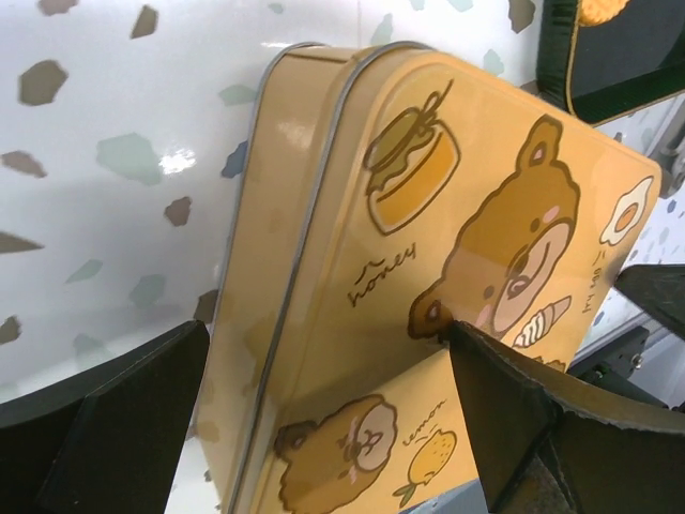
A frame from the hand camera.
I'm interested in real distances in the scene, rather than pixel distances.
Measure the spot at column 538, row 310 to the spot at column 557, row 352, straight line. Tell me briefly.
They're about 4.7 centimetres apart.

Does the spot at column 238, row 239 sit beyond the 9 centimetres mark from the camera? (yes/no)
yes

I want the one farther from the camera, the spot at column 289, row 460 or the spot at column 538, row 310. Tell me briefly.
The spot at column 538, row 310, it's more distant.

